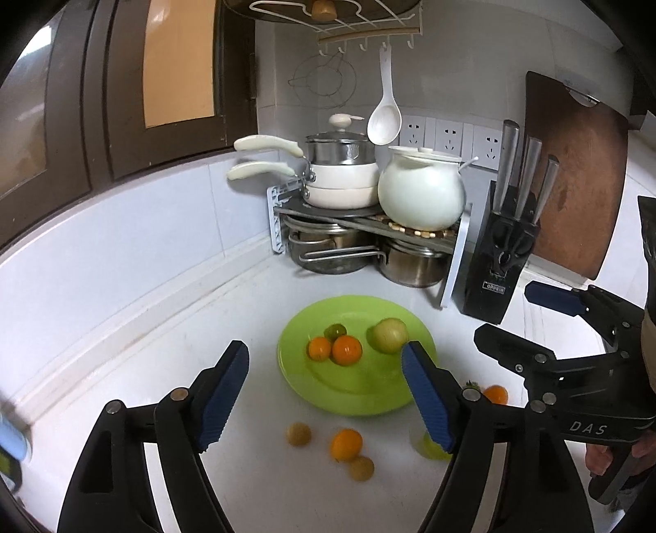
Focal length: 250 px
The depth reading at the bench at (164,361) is 32.7 cm.
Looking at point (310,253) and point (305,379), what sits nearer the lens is point (305,379).
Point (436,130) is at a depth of 44.3 cm.
